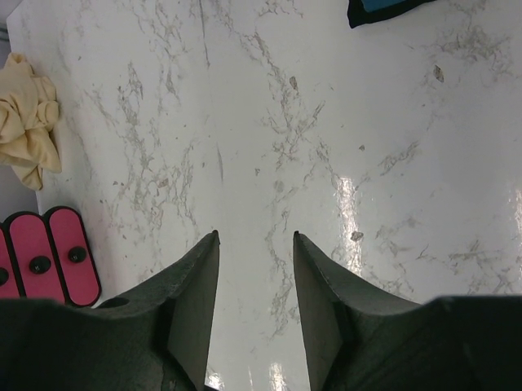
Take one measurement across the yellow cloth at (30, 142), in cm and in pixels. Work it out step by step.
Actual size ≈ 25.5 cm
Edge pixels: (30, 65), (30, 187)
Size in the image = 187 - 65 = 122 px
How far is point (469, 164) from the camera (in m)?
0.24
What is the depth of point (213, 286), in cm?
12.9
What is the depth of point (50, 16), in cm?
58.7
